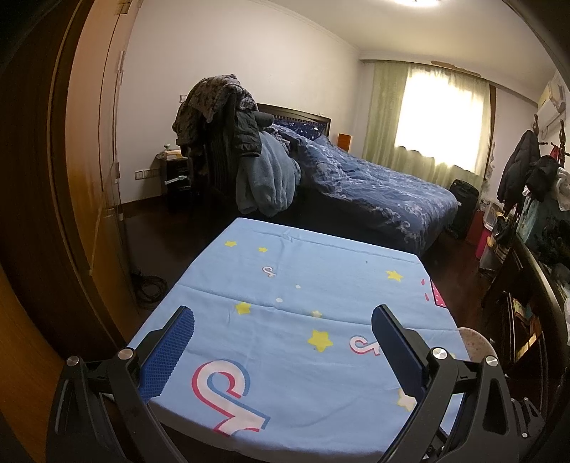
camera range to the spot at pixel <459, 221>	216 cm
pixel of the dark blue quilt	<374, 185>
